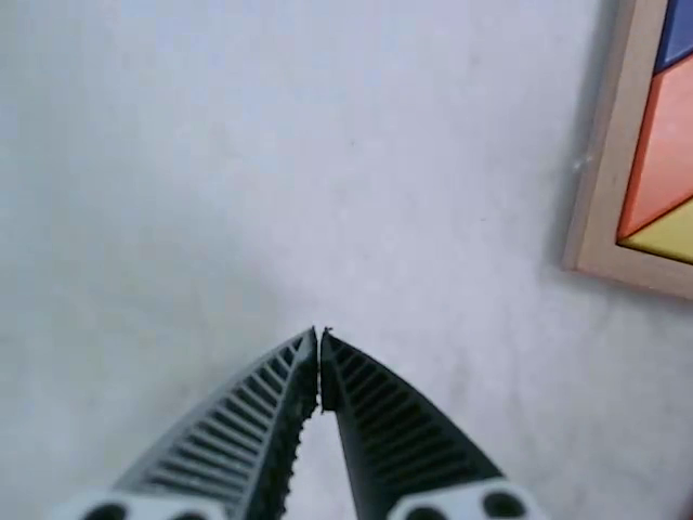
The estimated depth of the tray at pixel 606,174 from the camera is 14.5 centimetres.
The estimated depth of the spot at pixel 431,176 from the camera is 14.5 centimetres.
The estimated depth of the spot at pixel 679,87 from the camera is 14.6 centimetres.
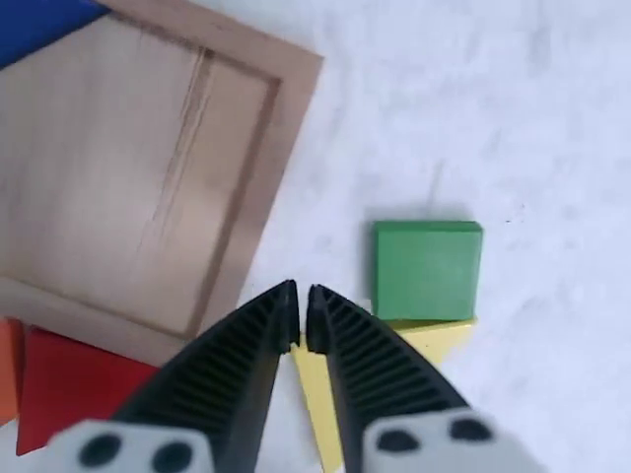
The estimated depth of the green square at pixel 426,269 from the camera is 15.4 centimetres.
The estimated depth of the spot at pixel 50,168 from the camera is 15.5 centimetres.
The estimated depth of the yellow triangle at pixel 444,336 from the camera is 16.2 centimetres.
